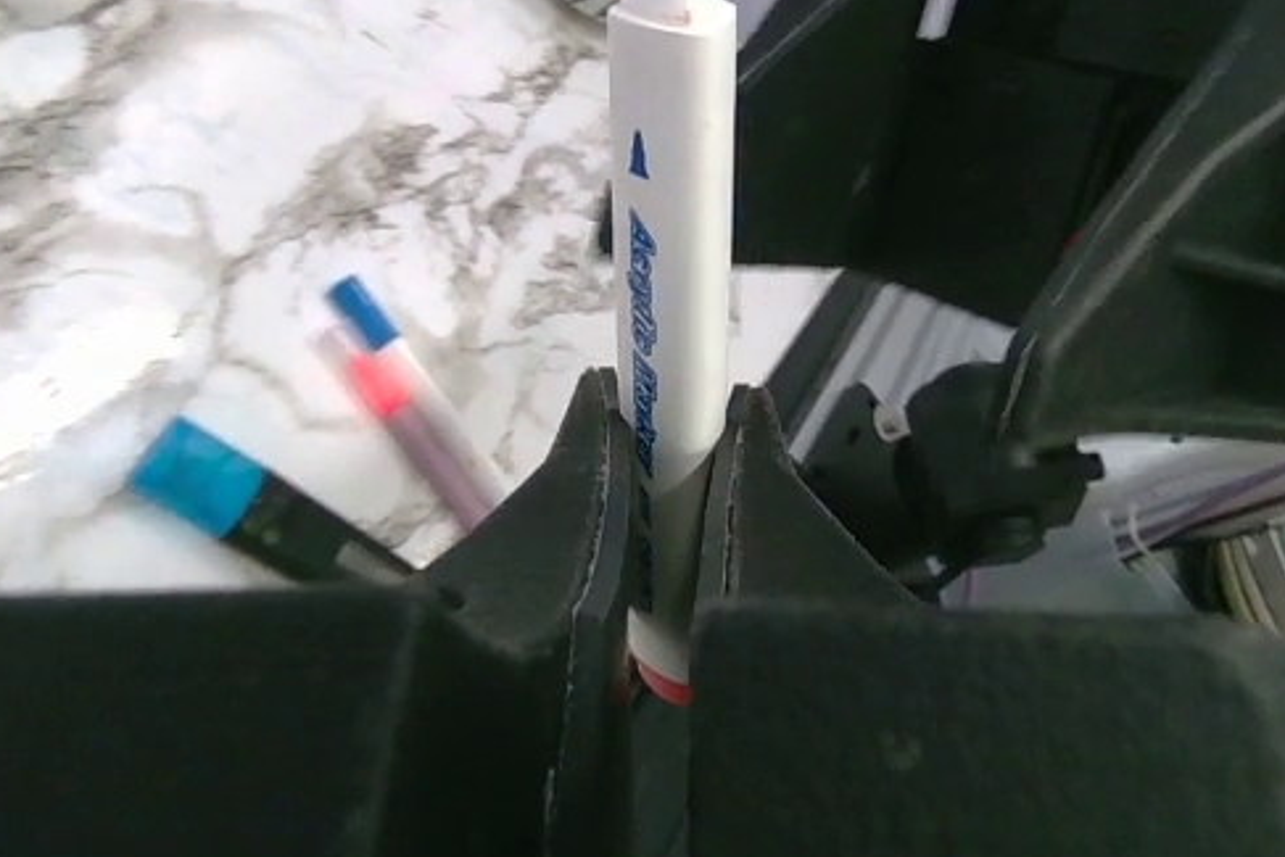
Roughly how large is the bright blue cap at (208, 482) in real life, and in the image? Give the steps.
True size ≈ 3.5 cm
Endpoints: (150, 449), (250, 507)
Size in pixels = √((250 - 150)² + (507 - 449)²) = 116 px
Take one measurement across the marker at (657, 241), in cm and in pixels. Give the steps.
True size ≈ 1.2 cm
Endpoints: (613, 241), (729, 241)
Size in pixels = 729 - 613 = 116 px
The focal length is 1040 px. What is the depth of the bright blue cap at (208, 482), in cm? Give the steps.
Depth = focal length × true size / size in pixels = 1040 × 3.5 / 116 = 31.4 cm
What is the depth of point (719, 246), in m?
0.11
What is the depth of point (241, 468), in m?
0.33
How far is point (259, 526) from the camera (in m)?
0.33
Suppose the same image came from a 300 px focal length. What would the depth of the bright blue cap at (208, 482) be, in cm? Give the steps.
Depth = focal length × true size / size in pixels = 300 × 3.5 / 116 = 9.1 cm
